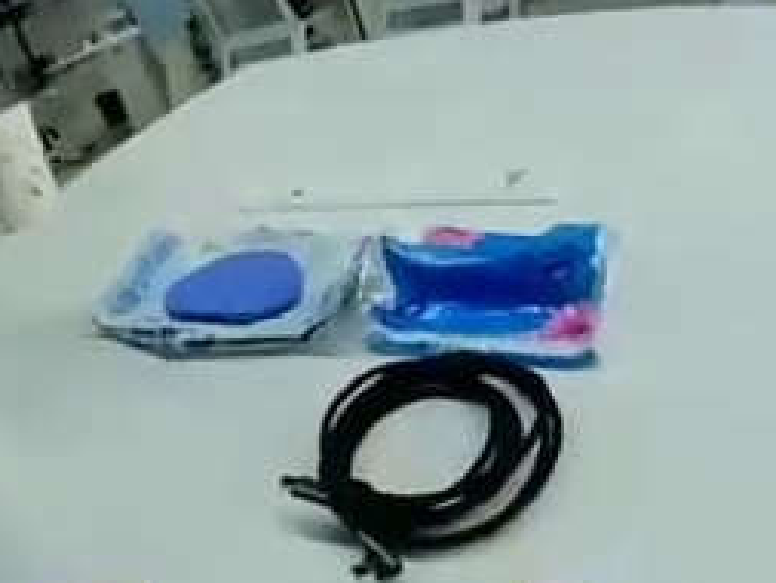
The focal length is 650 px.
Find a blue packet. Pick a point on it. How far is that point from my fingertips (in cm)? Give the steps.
Where the fingertips would meet: pixel (375, 580), depth ≈ 12.8 cm
Blue packet: pixel (516, 296), depth ≈ 33.4 cm
Ahead = object depth - fingertip depth = 33.4 - 12.8 = 20.6 cm
Right of the fingertips ≈ 9.2 cm
Down from the fingertips ≈ -6.6 cm
Straight-line distance = sqrt(ahead^2 + right^2 + down^2) = sqrt(20.6^2 + 9.2^2 + (-6.6)^2) = 23.5 cm
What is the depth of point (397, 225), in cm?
46.6
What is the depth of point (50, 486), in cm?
34.5
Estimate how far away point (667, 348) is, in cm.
27.8
